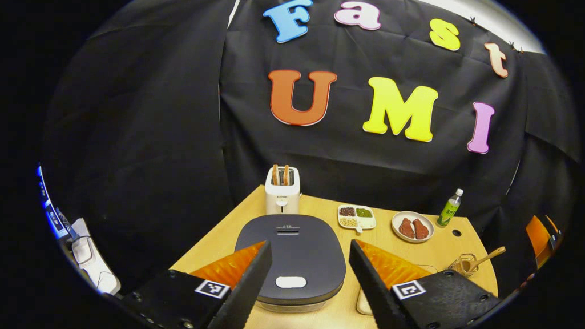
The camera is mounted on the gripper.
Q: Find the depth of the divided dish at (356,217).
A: 65.5cm
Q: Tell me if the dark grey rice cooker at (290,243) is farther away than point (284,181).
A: No
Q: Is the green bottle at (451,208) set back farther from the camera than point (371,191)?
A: No
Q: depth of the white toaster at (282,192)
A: 56.3cm
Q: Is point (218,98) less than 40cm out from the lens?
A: No
